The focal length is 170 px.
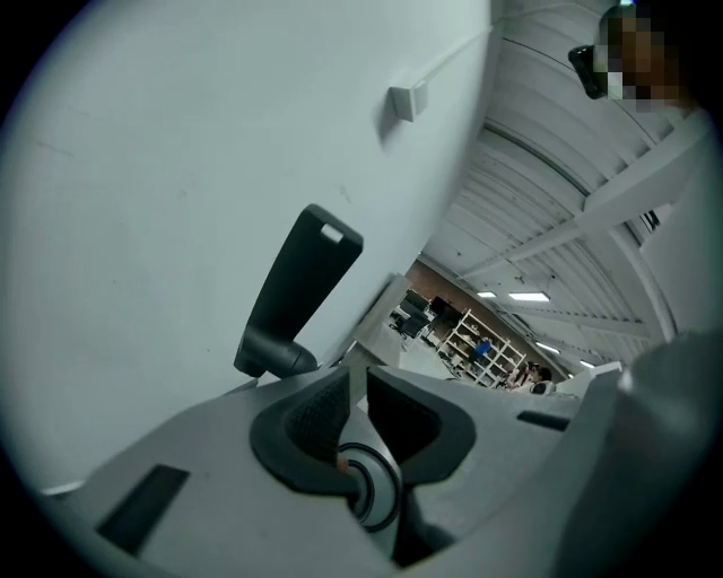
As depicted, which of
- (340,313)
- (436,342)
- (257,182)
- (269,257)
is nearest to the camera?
(257,182)

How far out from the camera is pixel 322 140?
214 millimetres

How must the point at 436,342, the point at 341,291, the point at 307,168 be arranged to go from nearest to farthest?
the point at 307,168
the point at 341,291
the point at 436,342

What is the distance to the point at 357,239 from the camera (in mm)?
108

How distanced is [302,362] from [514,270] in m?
3.511

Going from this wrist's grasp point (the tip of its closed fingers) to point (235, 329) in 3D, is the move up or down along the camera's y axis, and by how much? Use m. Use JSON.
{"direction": "down", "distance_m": 0.039}

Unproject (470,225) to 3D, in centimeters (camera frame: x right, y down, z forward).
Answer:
(181.7, -101.6, 245.9)

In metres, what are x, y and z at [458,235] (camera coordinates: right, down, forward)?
(1.875, -0.985, 2.962)

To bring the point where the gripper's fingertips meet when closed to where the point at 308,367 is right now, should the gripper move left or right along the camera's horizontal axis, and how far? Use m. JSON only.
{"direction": "left", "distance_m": 0.058}

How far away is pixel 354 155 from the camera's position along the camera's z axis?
0.937 feet

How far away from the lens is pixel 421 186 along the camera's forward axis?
68.3cm

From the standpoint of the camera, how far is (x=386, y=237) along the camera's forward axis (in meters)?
0.724

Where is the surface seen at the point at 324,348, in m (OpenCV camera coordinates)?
(-0.229, 0.394, 1.032)

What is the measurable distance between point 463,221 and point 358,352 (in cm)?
267.1

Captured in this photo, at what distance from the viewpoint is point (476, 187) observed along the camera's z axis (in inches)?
66.56

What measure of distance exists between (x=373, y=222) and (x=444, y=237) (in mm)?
3529

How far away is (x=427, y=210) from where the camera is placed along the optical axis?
1033mm

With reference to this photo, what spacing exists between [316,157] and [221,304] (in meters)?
0.297

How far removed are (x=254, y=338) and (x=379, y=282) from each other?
1042mm

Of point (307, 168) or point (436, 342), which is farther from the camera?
point (436, 342)

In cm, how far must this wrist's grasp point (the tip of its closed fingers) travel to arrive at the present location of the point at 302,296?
7.0

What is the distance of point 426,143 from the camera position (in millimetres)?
463

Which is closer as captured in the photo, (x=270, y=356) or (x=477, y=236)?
(x=270, y=356)

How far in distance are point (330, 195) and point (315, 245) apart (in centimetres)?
26.3

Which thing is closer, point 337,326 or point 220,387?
point 220,387

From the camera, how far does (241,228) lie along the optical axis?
0.682ft

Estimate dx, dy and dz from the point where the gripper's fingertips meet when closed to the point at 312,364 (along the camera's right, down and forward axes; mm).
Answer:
(-56, 24, 46)
